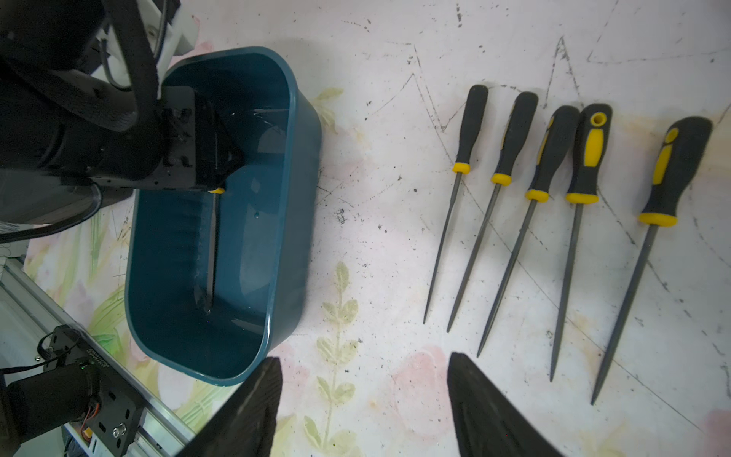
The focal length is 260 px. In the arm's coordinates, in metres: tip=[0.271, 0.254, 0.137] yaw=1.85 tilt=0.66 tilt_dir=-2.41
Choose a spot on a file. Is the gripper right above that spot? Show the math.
File: pixel (212, 245)
Where the gripper would land: (411, 308)
Error right in the image ≈ -0.216 m
Error up in the image ≈ 0.049 m
Image right, in the arm's axes = (cos(yaw), sin(yaw)) = (cos(1.85), sin(1.85)) = (-0.276, 0.961)
Image up, in the arm's axes = (-sin(yaw), cos(yaw)) = (-0.961, -0.276)
Move = error right · image right + error up · image up = -0.216 · (-0.276, 0.961) + 0.049 · (-0.961, -0.276) = (0.013, -0.221) m
Goal = tip + move = (0.271, 0.254) + (0.013, -0.221) = (0.284, 0.033) m
Distance to move = √(0.013² + (-0.221)²) = 0.221 m
Lined up (within 0.02 m)? 0.221 ≥ 0.02, so no
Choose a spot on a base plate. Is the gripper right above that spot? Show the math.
Base plate: pixel (104, 380)
Where the gripper would land: (411, 308)
Error right in the image ≈ -0.389 m
Error up in the image ≈ -0.110 m
Image right, in the arm's axes = (cos(yaw), sin(yaw)) = (cos(1.85), sin(1.85)) = (-0.276, 0.961)
Image up, in the arm's axes = (-sin(yaw), cos(yaw)) = (-0.961, -0.276)
Move = error right · image right + error up · image up = -0.389 · (-0.276, 0.961) + (-0.110) · (-0.961, -0.276) = (0.213, -0.343) m
Goal = tip + move = (0.271, 0.254) + (0.213, -0.343) = (0.484, -0.089) m
Distance to move = √(0.213² + (-0.343)²) = 0.404 m
Lined up (within 0.02 m)? 0.404 ≥ 0.02, so no
